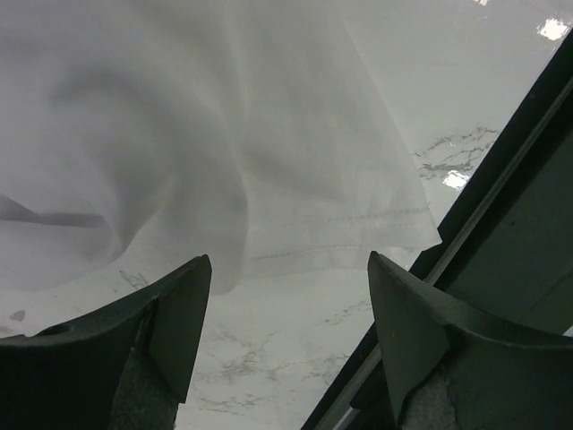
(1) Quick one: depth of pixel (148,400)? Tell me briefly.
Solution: Approximately 85 mm.
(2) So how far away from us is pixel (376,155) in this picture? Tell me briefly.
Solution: Maybe 173 mm.
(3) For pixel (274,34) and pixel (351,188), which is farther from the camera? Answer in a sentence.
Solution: Pixel (351,188) is farther.
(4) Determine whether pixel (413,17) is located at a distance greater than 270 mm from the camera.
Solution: no
